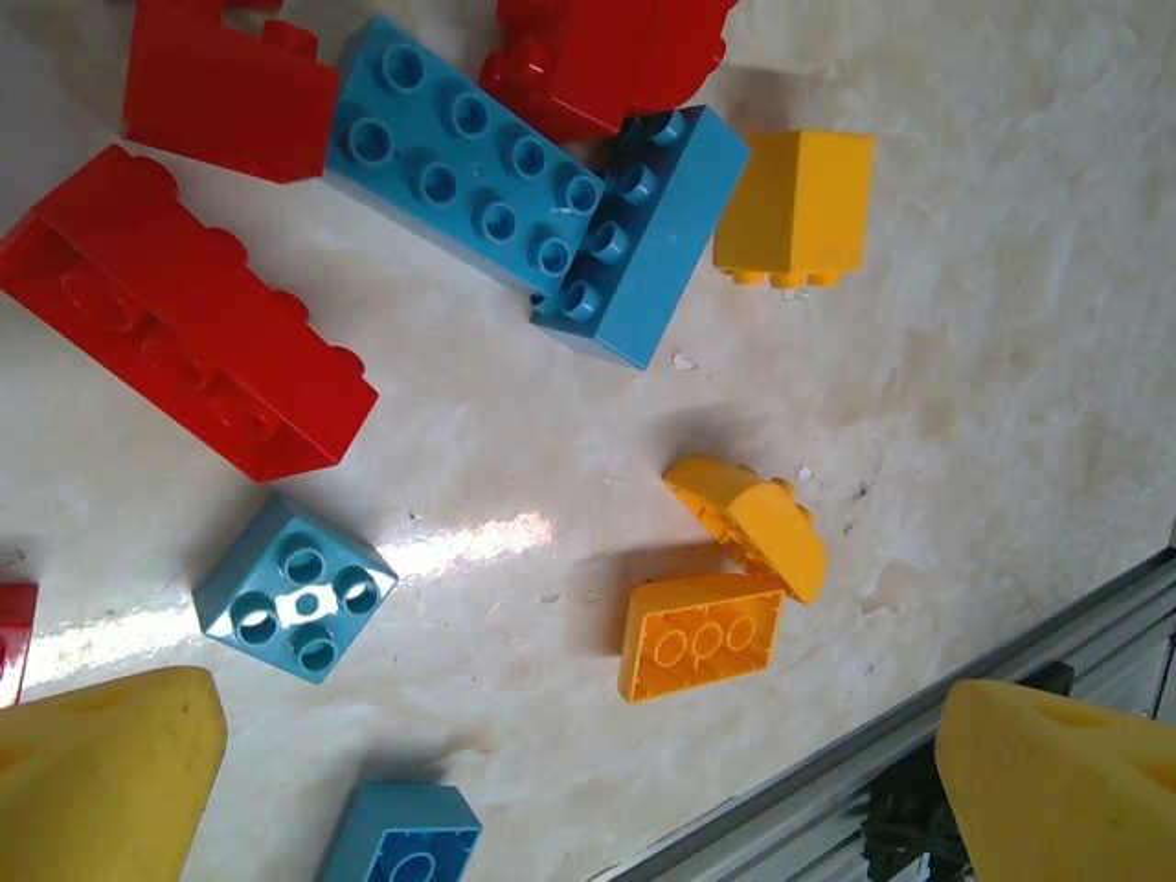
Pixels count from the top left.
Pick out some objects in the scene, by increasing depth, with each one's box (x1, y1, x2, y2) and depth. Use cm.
1. red toy brick: [0, 147, 377, 483]; 11.5 cm
2. red toy brick: [123, 0, 338, 182]; 11.8 cm
3. blue toy brick: [327, 17, 605, 292]; 15.0 cm
4. red toy brick: [480, 0, 658, 141]; 15.2 cm
5. blue toy brick: [193, 492, 397, 684]; 16.1 cm
6. red toy brick: [628, 0, 739, 116]; 16.6 cm
7. blue toy brick: [533, 107, 750, 369]; 17.3 cm
8. blue toy brick: [322, 783, 481, 882]; 18.7 cm
9. yellow toy brick: [713, 130, 875, 288]; 19.9 cm
10. yellow toy brick: [663, 456, 827, 605]; 22.3 cm
11. yellow toy brick: [617, 573, 785, 704]; 23.5 cm

